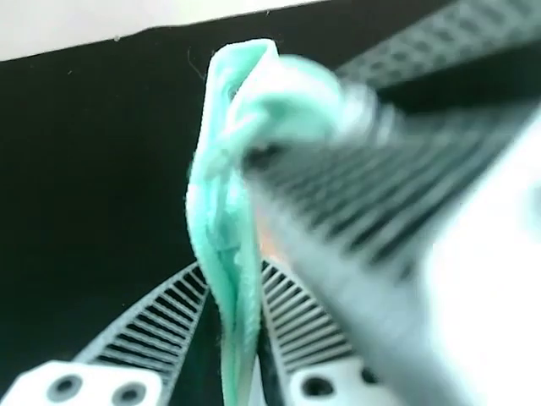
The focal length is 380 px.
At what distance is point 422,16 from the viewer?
0.365 m

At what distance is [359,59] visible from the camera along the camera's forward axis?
0.356 metres

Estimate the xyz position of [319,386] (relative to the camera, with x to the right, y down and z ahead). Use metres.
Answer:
(0.010, 0.035, 0.076)

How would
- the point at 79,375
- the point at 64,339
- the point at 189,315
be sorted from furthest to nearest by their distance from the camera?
the point at 64,339, the point at 189,315, the point at 79,375

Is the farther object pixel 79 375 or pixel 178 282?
pixel 178 282

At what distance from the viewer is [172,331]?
0.095m

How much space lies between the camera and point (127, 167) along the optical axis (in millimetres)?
361

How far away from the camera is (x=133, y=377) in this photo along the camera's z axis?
0.074 metres

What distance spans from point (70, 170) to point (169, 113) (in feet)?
0.361

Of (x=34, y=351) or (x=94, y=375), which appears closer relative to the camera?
(x=94, y=375)

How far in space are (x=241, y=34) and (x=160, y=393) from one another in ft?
1.277

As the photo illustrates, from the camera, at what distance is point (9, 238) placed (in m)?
0.359

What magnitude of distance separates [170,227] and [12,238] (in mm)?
158

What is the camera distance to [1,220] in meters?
0.367

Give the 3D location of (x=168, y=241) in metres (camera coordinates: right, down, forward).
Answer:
(-0.087, 0.029, 0.327)

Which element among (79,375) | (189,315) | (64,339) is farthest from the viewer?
(64,339)

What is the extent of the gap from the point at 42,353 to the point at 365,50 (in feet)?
1.267

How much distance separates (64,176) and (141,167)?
0.079m

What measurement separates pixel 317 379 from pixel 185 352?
0.105 feet

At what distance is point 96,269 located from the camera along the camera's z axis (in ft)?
1.235

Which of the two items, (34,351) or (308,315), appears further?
(34,351)

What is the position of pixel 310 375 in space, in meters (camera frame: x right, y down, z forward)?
(0.008, 0.033, 0.076)

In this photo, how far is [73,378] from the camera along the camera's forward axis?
74 millimetres
